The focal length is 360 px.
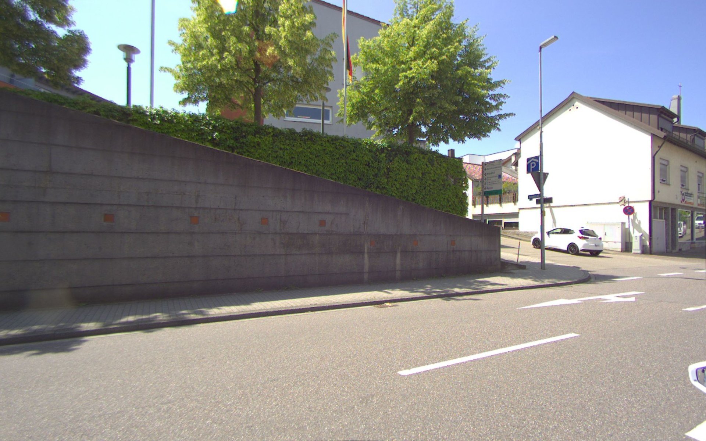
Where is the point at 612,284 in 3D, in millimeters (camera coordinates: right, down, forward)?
(7287, 1671, 10279)

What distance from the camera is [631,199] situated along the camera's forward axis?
2258cm

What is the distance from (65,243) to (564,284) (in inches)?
466

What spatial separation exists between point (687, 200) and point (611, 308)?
2794 centimetres

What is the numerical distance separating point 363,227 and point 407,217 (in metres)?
1.56

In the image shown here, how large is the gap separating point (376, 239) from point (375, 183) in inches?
129

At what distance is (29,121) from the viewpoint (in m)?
6.37

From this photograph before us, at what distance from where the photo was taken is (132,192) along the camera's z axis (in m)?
7.14

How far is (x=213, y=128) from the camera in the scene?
403 inches

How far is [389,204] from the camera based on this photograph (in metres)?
10.2

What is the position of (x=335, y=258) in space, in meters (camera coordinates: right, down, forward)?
(-0.54, 0.89, 9.37)

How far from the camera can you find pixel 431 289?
8.72m

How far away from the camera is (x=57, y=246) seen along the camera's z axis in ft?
21.5

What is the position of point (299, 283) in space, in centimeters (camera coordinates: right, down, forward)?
(-137, 143, 888)

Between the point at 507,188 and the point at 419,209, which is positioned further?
the point at 507,188

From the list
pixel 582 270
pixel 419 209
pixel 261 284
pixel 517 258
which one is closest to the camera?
pixel 261 284

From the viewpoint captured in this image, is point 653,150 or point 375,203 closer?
point 375,203

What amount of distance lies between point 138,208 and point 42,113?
7.08 ft

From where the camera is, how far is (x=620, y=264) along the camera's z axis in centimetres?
1557

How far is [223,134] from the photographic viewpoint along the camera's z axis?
1031 centimetres

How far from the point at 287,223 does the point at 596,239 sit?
58.3ft

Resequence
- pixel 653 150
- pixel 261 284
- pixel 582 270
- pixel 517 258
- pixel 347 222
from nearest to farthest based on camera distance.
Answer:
pixel 261 284 < pixel 347 222 < pixel 582 270 < pixel 517 258 < pixel 653 150

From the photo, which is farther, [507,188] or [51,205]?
[507,188]
